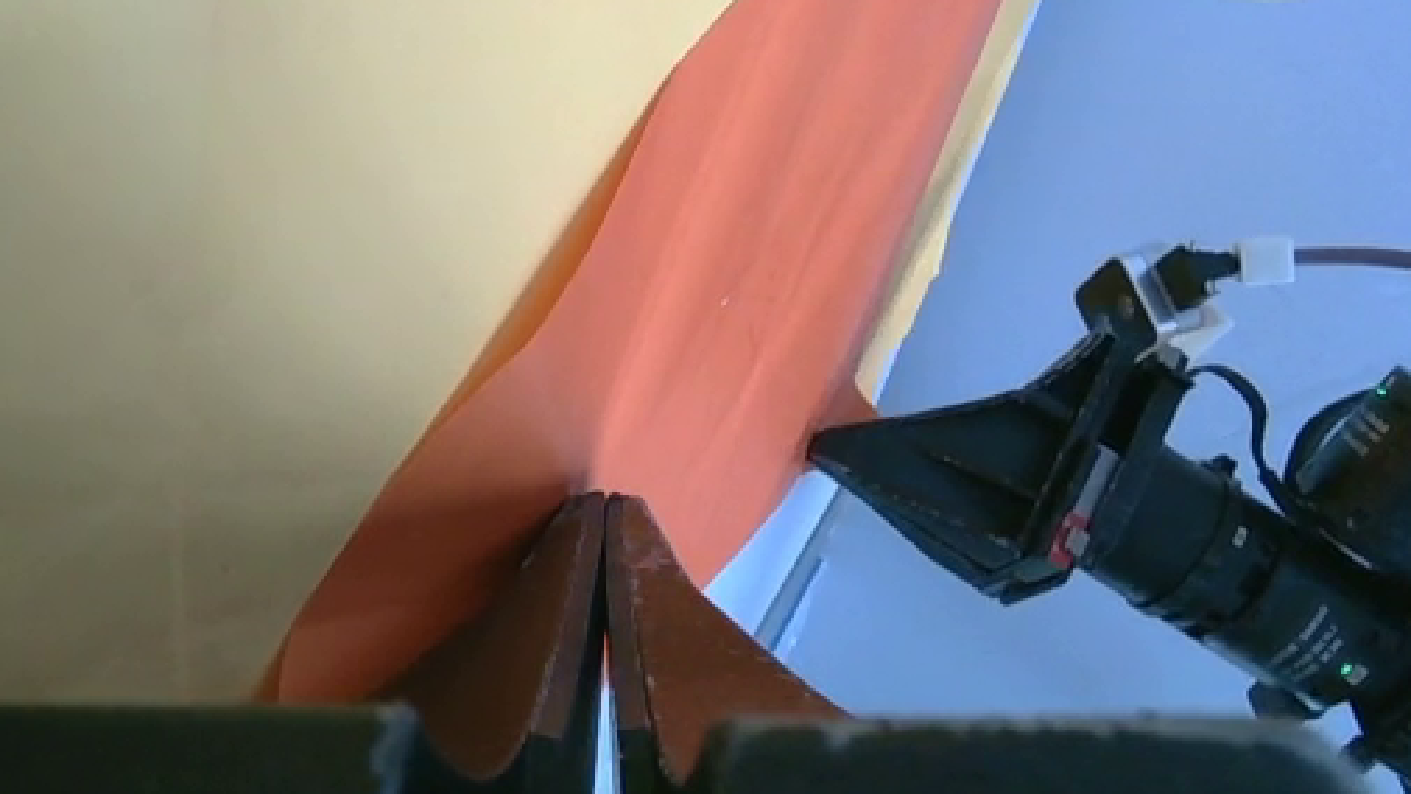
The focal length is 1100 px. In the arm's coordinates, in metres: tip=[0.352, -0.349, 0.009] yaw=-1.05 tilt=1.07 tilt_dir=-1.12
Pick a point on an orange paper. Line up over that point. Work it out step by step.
Orange paper: pixel (674, 378)
Going straight down, the gripper lands at: (551, 493)
Gap right in the image ≈ 0.039 m
Gap up in the image ≈ -0.019 m (as if seen from straight overhead; perspective puts the point's pixel above the landing spot)
Image right, in the arm's axes = (cos(yaw), sin(yaw)) = (cos(-1.05), sin(-1.05)) = (0.498, -0.867)
Image up, in the arm's axes = (-sin(yaw), cos(yaw)) = (0.867, 0.498)
Move = gap right · image right + gap up · image up = 0.039 · (0.498, -0.867) + (-0.019) · (0.867, 0.498) = (0.003, -0.043) m
New position = tip + move = (0.352, -0.349) + (0.003, -0.043) = (0.355, -0.392) m
Distance to move = √(0.003² + (-0.043)²) = 0.043 m
Already lined up (within 0.02 m)? 0.043 ≥ 0.02, so no
